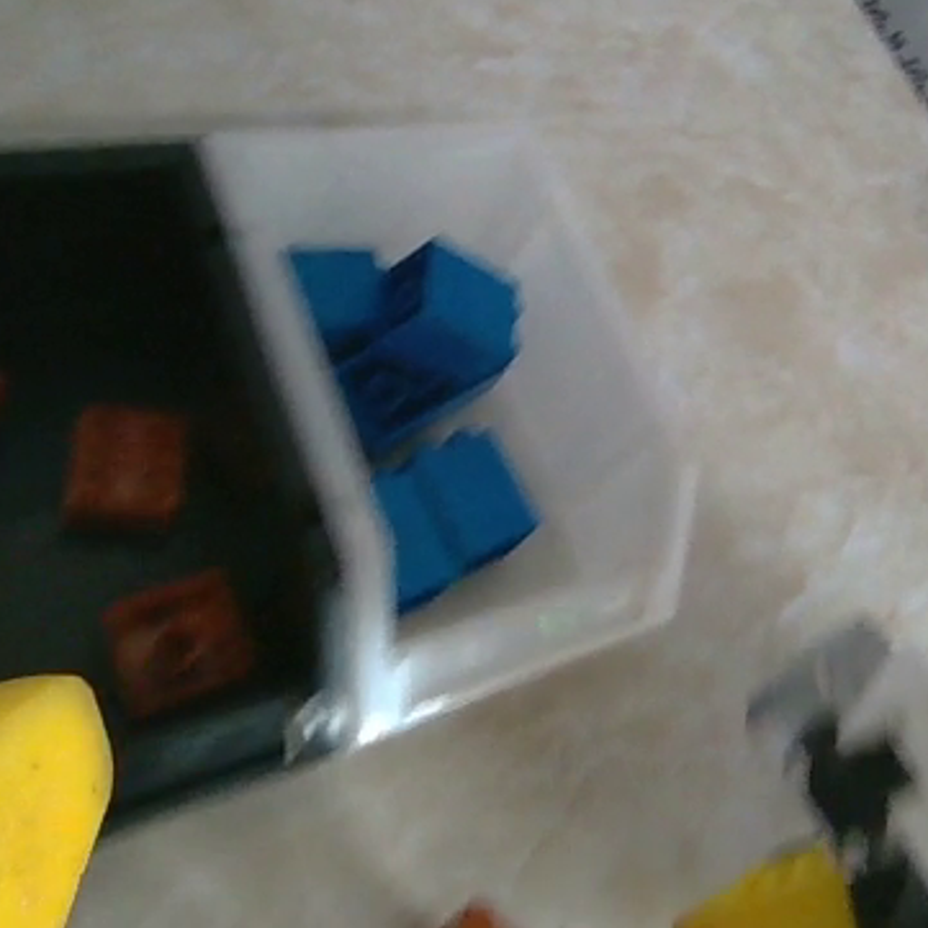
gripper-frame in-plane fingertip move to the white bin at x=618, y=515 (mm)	right by 4 and down by 131
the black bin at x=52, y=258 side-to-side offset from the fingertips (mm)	left by 170
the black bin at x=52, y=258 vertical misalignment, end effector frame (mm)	down by 33
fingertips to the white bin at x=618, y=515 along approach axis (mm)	228
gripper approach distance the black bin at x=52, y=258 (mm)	221
